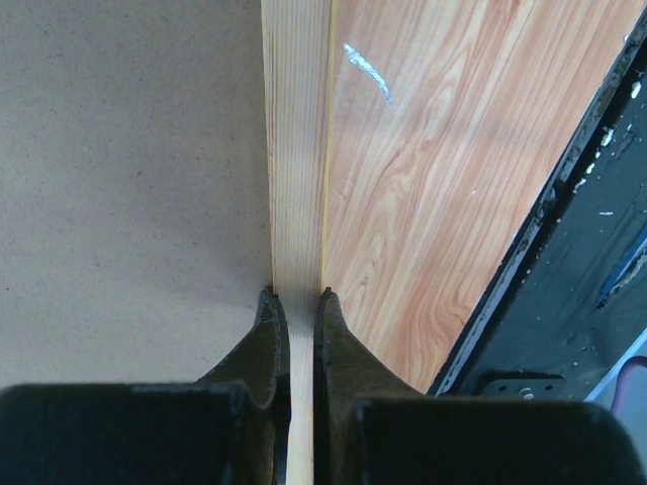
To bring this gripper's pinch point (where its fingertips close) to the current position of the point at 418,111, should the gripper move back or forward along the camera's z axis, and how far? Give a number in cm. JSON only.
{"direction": "forward", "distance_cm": 5.1}

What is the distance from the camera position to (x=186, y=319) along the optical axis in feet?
0.836

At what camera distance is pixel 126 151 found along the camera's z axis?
7.57 inches

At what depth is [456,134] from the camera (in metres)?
0.210

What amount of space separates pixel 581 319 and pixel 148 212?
0.290 m

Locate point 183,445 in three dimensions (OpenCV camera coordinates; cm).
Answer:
(-1.0, 1.5, 3.1)

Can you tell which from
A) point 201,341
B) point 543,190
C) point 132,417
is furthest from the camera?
point 201,341

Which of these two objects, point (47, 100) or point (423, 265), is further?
point (423, 265)

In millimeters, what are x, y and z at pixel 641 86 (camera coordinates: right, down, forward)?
(152, -75, 213)

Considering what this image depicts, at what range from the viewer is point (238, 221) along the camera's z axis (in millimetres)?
220

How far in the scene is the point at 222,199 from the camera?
212 millimetres

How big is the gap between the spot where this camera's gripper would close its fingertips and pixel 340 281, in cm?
10.5

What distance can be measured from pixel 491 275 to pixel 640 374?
0.202 m

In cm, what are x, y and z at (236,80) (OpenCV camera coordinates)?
(-3.6, -6.7, 18.0)

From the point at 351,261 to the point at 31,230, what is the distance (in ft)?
0.539

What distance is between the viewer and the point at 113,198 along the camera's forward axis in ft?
0.672

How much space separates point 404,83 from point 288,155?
93 mm

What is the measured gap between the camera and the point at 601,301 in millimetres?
299

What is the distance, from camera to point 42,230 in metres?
0.210

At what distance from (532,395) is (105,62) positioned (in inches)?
13.98

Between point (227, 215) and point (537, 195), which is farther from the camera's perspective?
point (537, 195)

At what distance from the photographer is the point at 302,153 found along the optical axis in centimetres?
12.2

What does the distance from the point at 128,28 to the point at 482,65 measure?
14.6cm

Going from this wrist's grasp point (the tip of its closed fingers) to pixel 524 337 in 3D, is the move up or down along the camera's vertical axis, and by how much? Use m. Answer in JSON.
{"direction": "down", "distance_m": 0.049}

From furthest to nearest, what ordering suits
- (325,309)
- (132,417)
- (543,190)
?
(543,190) → (325,309) → (132,417)

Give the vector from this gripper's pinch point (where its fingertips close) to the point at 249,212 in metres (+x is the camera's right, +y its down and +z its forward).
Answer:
(-0.030, -0.034, 0.068)

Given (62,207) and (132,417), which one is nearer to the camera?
(132,417)
